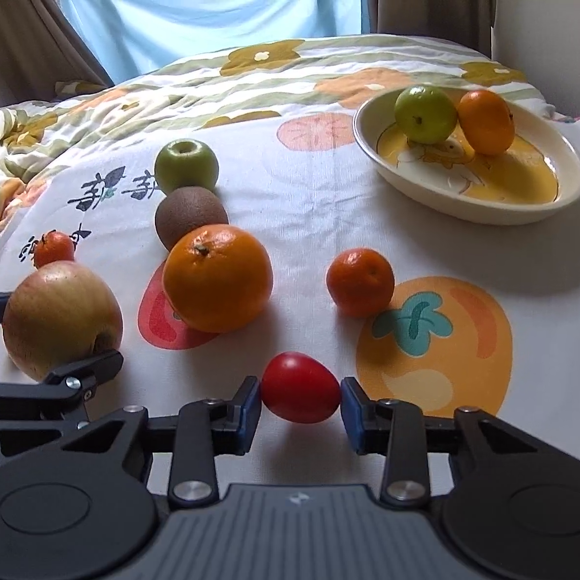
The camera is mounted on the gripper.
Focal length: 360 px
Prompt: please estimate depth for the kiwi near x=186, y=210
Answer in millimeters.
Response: 230 mm.

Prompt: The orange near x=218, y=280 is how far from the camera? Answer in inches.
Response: 7 in.

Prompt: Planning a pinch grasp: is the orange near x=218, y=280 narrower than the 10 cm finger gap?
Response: Yes.

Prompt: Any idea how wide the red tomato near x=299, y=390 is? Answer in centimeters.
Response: 3 cm.

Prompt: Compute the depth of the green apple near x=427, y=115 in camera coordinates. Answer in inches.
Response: 10 in.

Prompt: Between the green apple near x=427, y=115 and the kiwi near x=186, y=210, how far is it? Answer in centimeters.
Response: 20 cm.

